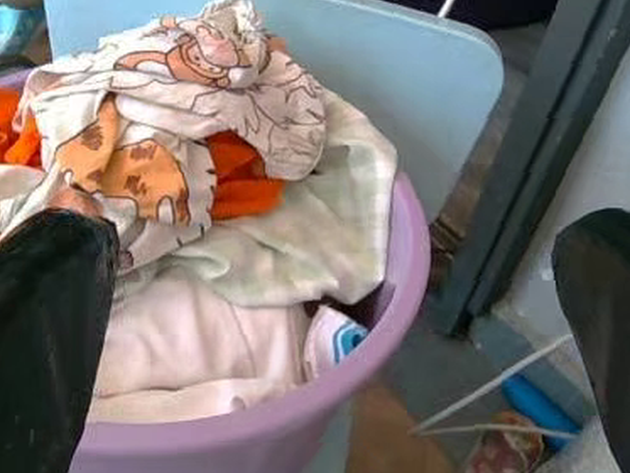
[request] Where along the depth axis is the spot at (610, 213), counting from the camera?
[A] 6.2cm
[B] 9.8cm
[reply] [B]
[request] Where along the depth axis is the spot at (617, 125), counting from the camera?
[A] 131.6cm
[B] 88.5cm
[reply] [B]
[request] Where along the depth axis is the spot at (41, 76), counting from the camera?
[A] 82.8cm
[B] 164.1cm
[C] 41.8cm
[D] 325.2cm
[reply] [C]
[request] Where along the depth axis is the spot at (529, 387), counting from the camera?
[A] 224.4cm
[B] 48.4cm
[C] 104.2cm
[reply] [C]
[request] Where along the depth axis is the spot at (201, 65), counting from the camera?
[A] 20.6cm
[B] 40.3cm
[reply] [B]
